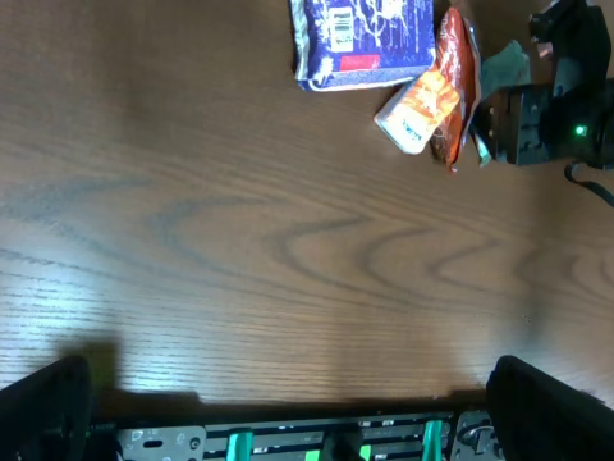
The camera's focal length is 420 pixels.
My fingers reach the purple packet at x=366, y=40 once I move 6.6 cm right, 6.3 cm up and 31.2 cm forward.
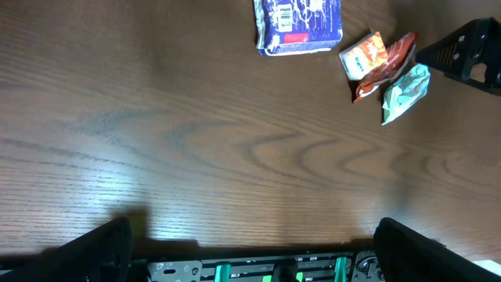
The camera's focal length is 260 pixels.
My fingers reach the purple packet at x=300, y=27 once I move 6.6 cm right, 6.0 cm up and 31.2 cm forward.
